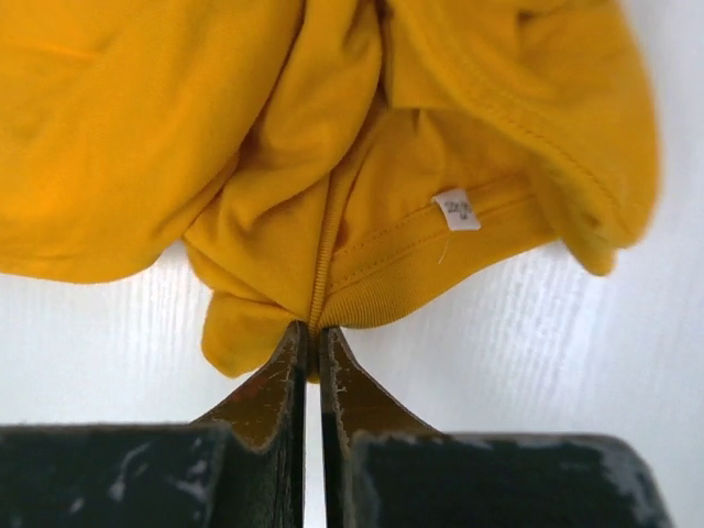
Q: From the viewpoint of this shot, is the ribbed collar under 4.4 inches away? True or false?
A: false
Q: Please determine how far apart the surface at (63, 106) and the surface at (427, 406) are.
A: 7.5 inches
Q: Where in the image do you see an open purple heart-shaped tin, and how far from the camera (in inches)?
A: I can't see the open purple heart-shaped tin here.
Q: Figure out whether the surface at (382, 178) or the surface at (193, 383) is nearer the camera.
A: the surface at (382, 178)
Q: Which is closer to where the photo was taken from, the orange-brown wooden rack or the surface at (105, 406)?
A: I can't spot any orange-brown wooden rack.
